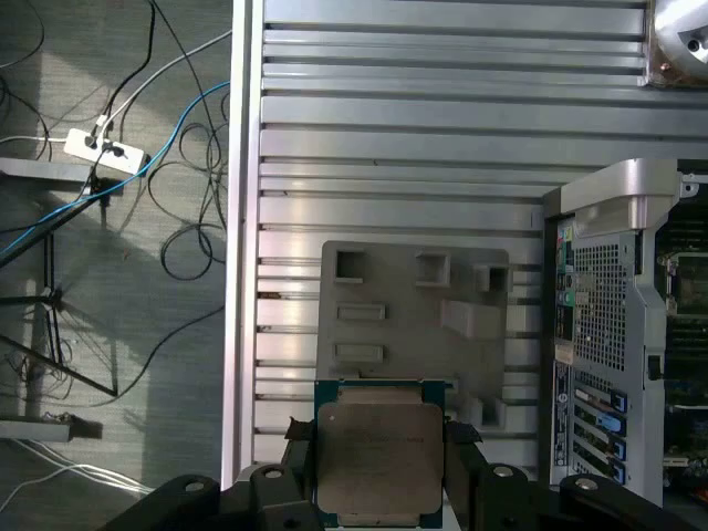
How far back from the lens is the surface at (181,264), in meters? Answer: Roughly 1.34 meters.
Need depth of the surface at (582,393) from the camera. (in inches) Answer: Roughly 18 inches.
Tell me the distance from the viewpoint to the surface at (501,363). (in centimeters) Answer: Its depth is about 51 centimeters.
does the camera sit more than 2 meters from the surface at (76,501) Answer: no
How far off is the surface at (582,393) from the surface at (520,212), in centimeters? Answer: 21 centimeters or so.
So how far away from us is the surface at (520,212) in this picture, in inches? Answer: Roughly 20 inches from the viewpoint.
